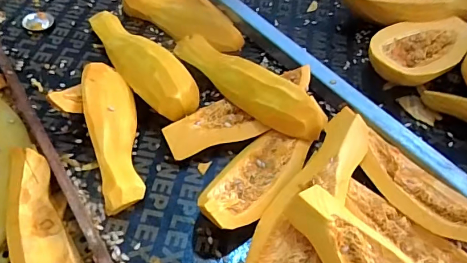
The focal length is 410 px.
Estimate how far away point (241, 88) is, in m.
0.738
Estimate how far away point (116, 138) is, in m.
0.674
